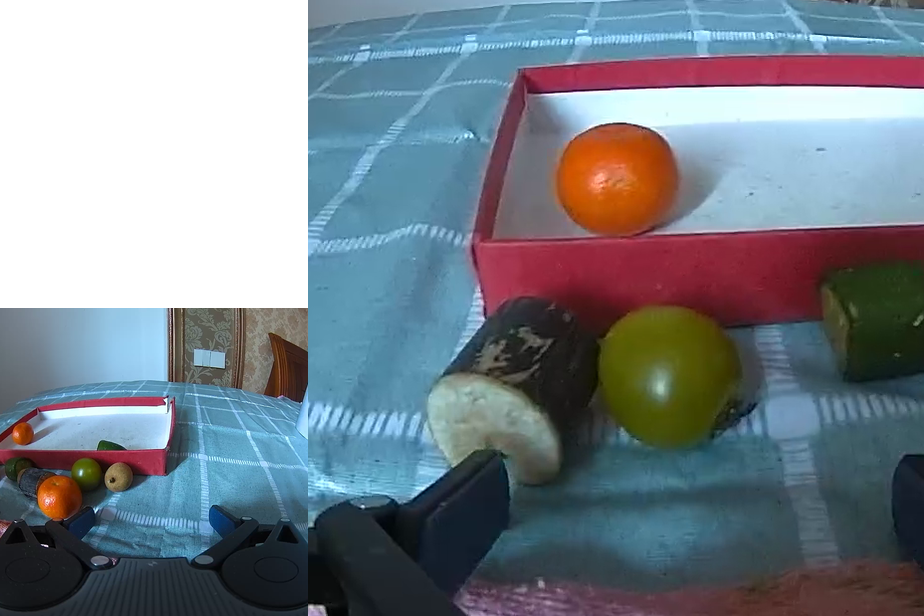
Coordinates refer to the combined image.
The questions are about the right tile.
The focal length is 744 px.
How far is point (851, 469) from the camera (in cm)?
17.3
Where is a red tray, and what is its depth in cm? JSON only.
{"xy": [823, 278], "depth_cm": 20.3}
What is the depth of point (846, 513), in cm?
16.2
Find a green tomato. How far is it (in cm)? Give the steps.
Position in the image: (668, 375)
Opposite edges: (597, 377), (740, 377)
Size in pixels = 740 - 597 = 143 px
Real size ~ 3.3 cm
Depth = focal length * real size / size in pixels = 744 * 3.3 / 143 = 17.2 cm
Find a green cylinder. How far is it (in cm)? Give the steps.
Position in the image: (881, 321)
Opposite edges: (874, 262), (894, 378)
Size in pixels = sqrt((894 - 874)**2 + (378 - 262)**2) = 118 px
Real size ~ 3.2 cm
Depth = focal length * real size / size in pixels = 744 * 3.2 / 118 = 20.2 cm
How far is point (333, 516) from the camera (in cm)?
9.1
